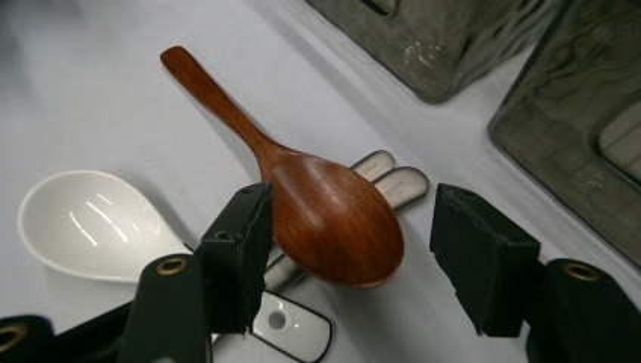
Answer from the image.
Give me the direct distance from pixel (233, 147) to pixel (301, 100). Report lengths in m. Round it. 0.04 m
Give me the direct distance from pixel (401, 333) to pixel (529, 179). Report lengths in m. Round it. 0.09 m
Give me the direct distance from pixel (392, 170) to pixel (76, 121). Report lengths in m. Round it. 0.18 m
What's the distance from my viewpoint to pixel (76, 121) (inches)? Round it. 7 in
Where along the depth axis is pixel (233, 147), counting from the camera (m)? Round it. 0.17 m
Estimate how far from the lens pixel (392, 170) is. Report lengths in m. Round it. 0.15 m
